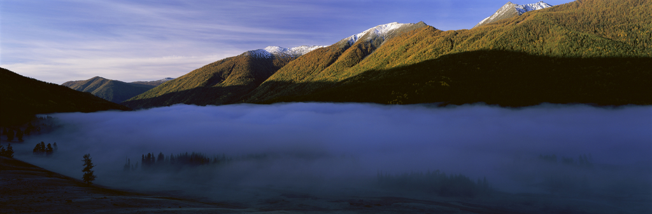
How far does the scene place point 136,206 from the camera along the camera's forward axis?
214ft

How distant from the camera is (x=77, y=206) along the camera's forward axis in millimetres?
56281

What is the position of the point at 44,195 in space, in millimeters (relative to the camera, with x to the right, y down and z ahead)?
(-66619, 21077, 68375)

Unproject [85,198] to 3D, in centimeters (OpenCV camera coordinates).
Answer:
(-5642, 2152, 6788)

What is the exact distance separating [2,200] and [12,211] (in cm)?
1603

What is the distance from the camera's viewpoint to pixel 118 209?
57.6 metres

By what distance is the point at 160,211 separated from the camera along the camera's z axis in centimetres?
5850

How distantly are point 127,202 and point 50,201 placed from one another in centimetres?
1351

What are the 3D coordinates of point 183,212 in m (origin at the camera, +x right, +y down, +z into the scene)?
(-27.70, 20.57, 56.28)

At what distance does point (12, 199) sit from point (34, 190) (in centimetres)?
1882

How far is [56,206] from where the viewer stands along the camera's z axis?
5541cm

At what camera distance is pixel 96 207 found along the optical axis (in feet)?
191

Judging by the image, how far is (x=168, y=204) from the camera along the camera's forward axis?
75250 mm

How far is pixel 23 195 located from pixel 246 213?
162 ft

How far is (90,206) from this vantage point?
57469 millimetres

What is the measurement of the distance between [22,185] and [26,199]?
2644 cm

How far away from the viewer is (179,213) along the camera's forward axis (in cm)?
5434
